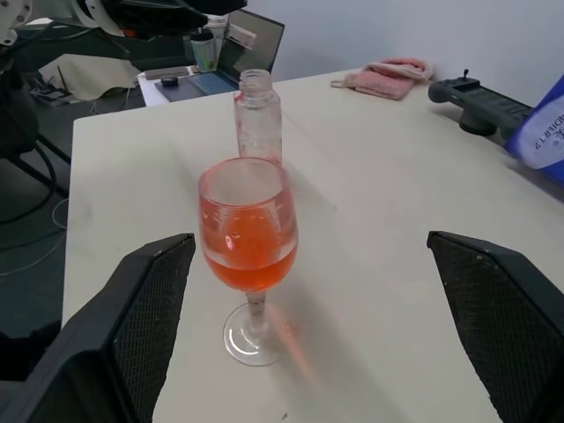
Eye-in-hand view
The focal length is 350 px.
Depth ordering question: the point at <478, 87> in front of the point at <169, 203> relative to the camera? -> no
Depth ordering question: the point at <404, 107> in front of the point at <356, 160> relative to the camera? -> no
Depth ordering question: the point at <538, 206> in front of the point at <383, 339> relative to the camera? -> no
